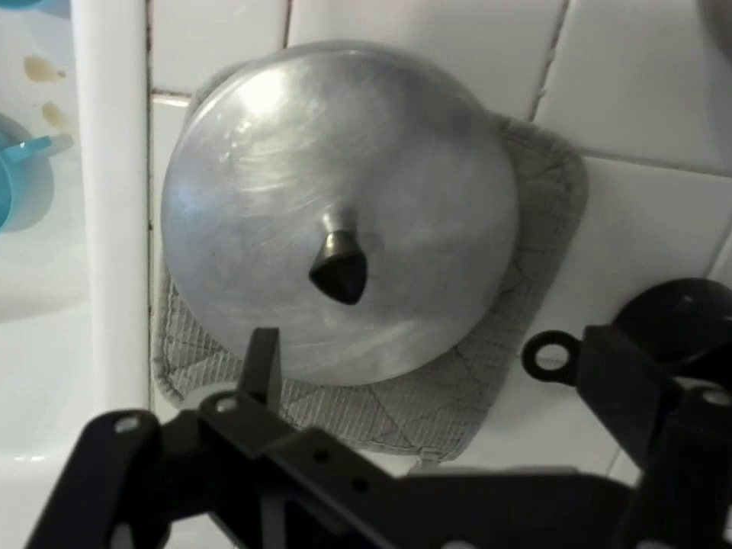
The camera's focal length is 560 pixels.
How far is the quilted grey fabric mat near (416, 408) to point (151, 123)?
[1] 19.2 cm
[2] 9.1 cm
[1]
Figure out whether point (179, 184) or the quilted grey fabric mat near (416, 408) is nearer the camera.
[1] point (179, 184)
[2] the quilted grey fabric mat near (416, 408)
[1]
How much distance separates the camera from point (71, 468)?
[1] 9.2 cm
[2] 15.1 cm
[1]
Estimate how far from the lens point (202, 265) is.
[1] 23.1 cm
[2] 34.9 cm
[1]
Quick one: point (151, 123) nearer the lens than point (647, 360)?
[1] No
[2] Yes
[1]
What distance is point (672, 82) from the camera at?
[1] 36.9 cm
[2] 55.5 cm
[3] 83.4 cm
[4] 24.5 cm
[4]
